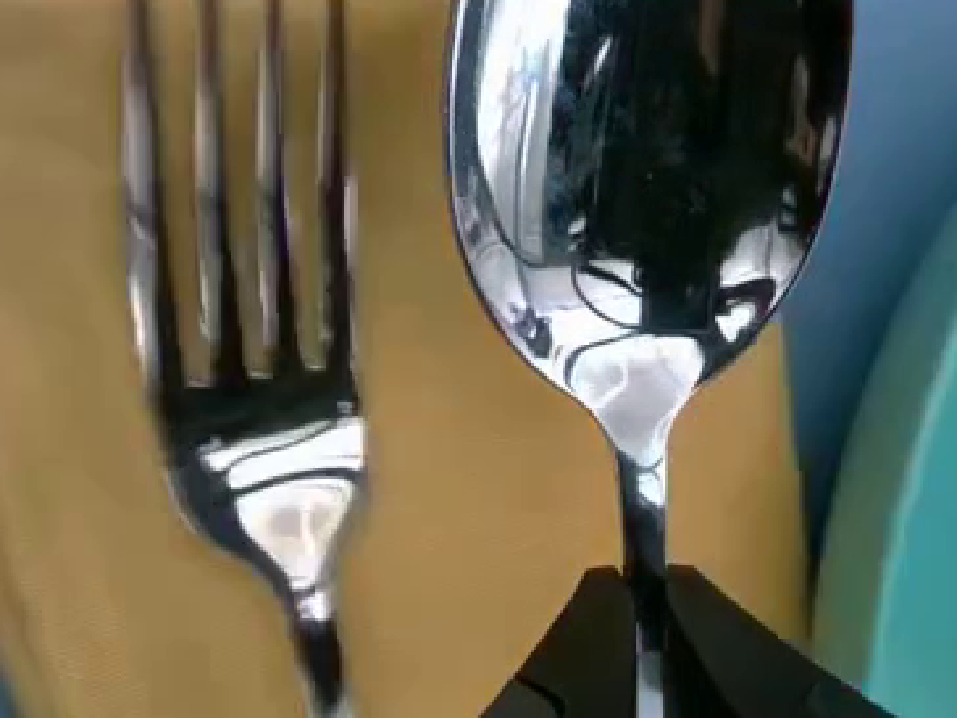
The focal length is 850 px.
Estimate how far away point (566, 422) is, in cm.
12.8
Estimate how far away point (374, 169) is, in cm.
10.9
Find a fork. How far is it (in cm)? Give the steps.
Position in the image: (264, 435)
Opposite edges: (145, 379), (353, 369)
Span in the image = sqrt((353 - 145)^2 + (379 - 369)^2) = 208 px
Actual span ≈ 2.5 cm
Distance from the camera = focal length * actual span / span in the image = 850 * 2.5 / 208 = 10.2 cm
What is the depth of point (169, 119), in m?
0.097
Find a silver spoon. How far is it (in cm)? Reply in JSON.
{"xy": [648, 80], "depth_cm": 8.8}
